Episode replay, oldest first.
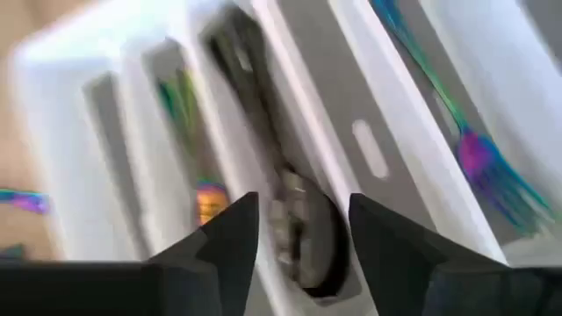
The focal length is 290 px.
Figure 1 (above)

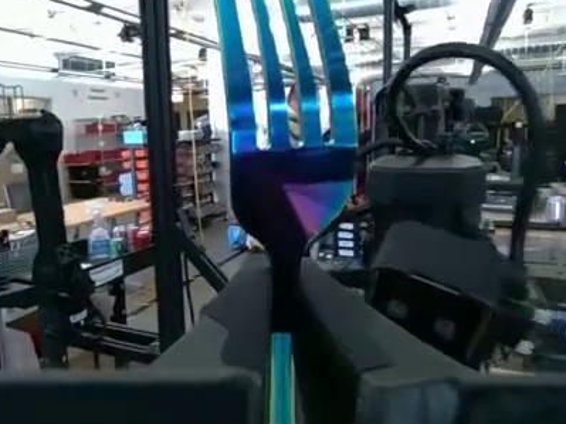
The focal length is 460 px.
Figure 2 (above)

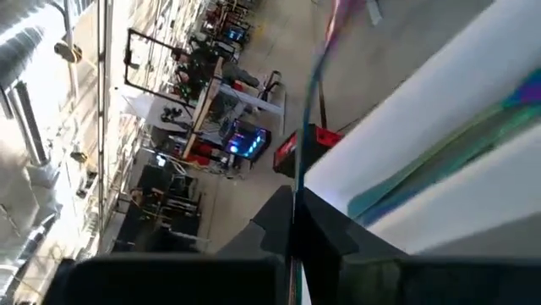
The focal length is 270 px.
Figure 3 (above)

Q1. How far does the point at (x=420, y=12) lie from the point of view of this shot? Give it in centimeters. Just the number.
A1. 166.4

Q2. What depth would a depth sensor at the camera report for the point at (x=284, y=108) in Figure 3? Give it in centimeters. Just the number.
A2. 327.4

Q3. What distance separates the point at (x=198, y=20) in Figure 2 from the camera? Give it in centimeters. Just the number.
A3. 499.2

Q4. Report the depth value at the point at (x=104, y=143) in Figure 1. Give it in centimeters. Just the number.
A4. 23.7

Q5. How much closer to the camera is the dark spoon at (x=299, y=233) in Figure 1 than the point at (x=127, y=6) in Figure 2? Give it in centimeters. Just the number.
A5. 418.8

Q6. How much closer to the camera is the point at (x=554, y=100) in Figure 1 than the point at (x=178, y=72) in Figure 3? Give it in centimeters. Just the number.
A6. 307.8

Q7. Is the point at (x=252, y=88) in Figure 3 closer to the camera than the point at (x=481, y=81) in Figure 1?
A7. No.

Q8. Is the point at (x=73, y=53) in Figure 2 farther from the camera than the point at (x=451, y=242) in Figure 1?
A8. Yes.

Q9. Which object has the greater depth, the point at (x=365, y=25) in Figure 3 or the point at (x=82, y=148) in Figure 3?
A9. point at (x=82, y=148) in Figure 3

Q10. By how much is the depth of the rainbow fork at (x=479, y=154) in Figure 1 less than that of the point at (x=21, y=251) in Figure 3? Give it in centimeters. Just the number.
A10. 375.5

